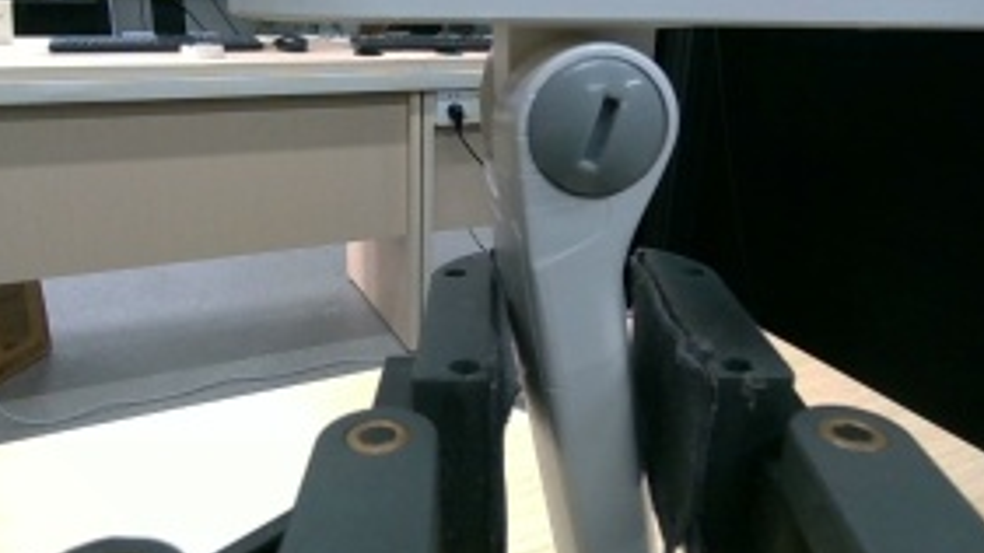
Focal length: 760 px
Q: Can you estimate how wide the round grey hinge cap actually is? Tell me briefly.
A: Probably around 0.5 in.
